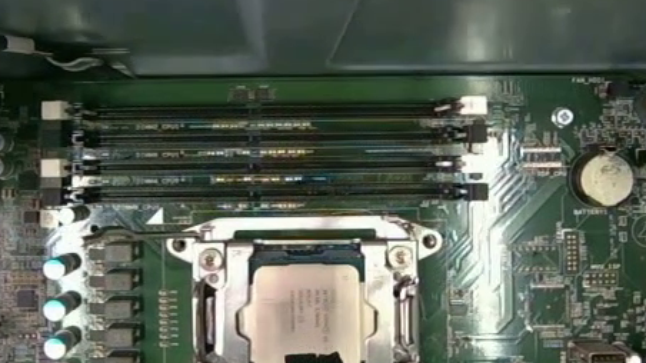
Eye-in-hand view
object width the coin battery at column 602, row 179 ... 2.3 cm
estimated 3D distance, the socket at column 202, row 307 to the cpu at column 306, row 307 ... 3.9 cm
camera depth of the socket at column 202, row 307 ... 20.9 cm
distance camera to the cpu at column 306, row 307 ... 20.5 cm
